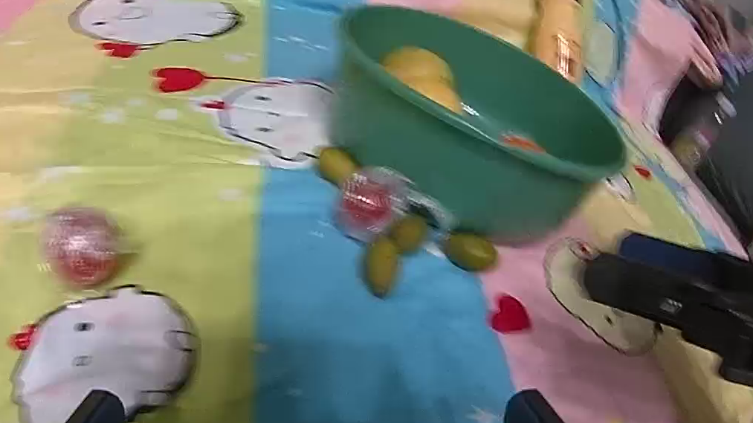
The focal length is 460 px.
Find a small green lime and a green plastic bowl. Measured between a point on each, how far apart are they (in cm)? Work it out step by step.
Small green lime: at (466, 250), depth ≈ 23.0 cm
Green plastic bowl: at (503, 192), depth ≈ 20.9 cm
Offset in the image plane ≈ 3.1 cm
Depth offset = 23.0 − 20.9 = 2.1 cm
Total distance = √(offset in the image plane² + depth offset²) = √(3.1² + 2.1²) = 3.7 cm
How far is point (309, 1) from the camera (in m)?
0.492
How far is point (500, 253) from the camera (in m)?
0.251
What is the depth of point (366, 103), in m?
0.226
